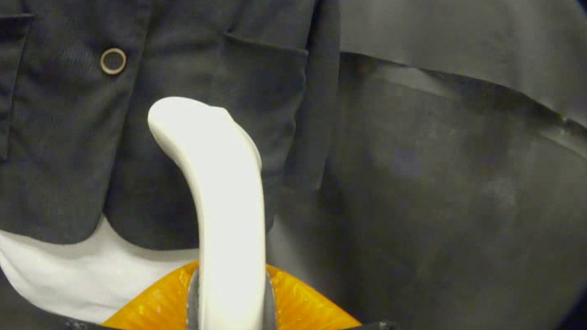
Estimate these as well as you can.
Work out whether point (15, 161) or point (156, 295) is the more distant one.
Point (15, 161) sits farther back.
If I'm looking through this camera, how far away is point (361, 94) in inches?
It's 20.1 in away.
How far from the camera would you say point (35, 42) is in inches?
It's 4.4 in away.
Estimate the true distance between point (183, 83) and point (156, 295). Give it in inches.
Roughly 7.1 in in a straight line.
